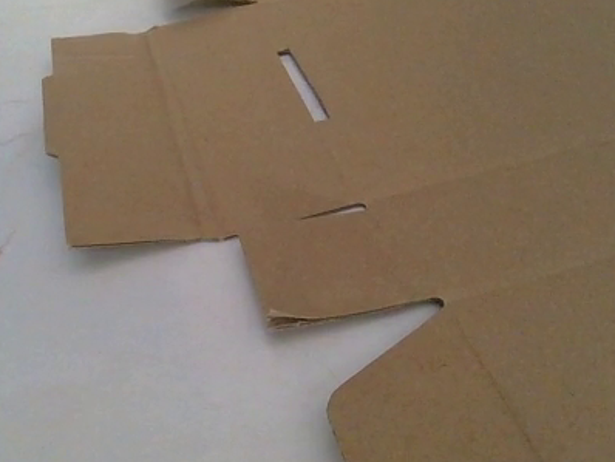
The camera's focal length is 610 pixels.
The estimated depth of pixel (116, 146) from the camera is 25.1 cm.
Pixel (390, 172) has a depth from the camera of 23.3 cm.
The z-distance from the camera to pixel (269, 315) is 18.6 cm.
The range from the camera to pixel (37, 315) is 19.0 cm.
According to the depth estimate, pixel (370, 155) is 24.0 cm from the camera.
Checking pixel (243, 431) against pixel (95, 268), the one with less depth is pixel (243, 431).
